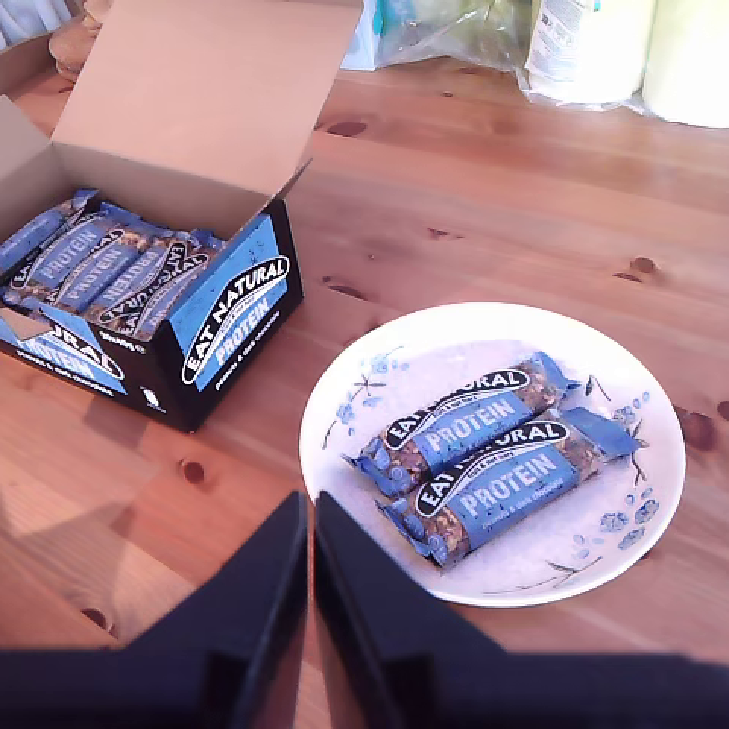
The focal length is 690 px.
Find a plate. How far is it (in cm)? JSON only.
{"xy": [653, 518], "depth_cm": 31.8}
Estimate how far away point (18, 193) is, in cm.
54.5
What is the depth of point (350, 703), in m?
0.092
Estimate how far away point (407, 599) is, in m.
0.089
